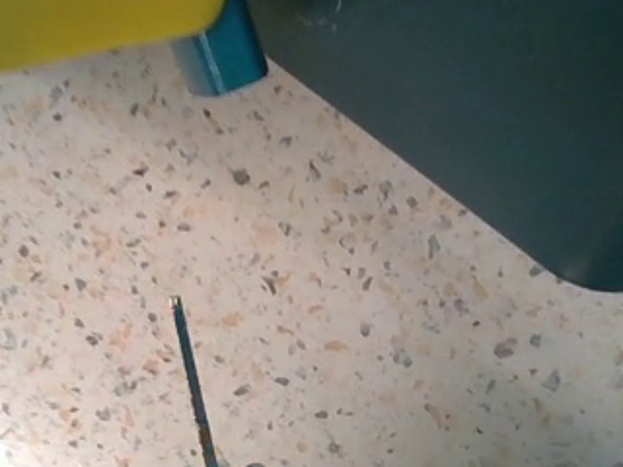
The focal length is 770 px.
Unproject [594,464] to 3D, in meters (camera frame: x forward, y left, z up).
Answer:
(0.139, -0.049, -0.040)

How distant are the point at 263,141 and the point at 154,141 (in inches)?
0.98

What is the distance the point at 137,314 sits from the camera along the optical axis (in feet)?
0.517

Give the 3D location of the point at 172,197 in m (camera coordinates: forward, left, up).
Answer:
(0.164, 0.030, 0.008)

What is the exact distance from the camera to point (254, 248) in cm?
15.8

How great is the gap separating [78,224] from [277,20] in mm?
75

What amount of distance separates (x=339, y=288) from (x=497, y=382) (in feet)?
0.112

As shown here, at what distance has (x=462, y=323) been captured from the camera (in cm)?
14.8

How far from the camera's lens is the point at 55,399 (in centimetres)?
15.5

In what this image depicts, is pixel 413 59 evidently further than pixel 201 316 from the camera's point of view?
No

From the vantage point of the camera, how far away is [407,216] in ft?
0.510

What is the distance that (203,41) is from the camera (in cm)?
9.3

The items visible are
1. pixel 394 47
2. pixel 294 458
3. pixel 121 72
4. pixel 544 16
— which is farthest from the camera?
pixel 121 72

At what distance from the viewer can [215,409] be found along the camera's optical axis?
5.91 inches

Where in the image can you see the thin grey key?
(197, 397)

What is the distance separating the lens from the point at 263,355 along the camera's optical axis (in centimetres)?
15.2

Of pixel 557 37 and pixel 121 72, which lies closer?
pixel 557 37
